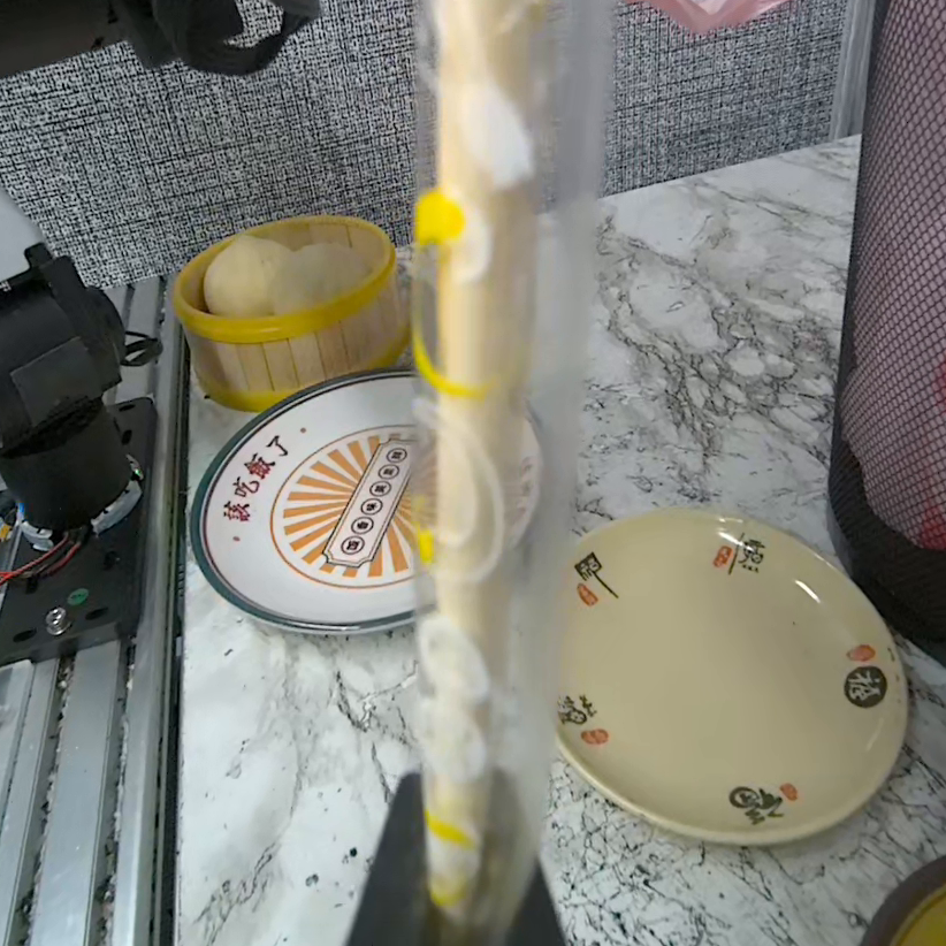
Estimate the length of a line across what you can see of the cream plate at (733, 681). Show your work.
Real span ≈ 14.6 cm
Edge pixels: (722, 840), (746, 519)
Apparent span = √((746 − 722)² + (840 − 519)²) = 322 px
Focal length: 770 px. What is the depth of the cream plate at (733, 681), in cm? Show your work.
Distance = focal length × real span ÷ apparent span = 770 × 14.6 ÷ 322 = 34.9 cm
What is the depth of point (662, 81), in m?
0.787
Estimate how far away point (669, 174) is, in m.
0.853
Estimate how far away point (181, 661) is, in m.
0.389
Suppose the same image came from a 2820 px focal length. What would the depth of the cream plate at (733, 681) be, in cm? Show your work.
Distance = focal length × real span ÷ apparent span = 2820 × 14.6 ÷ 322 = 127.9 cm
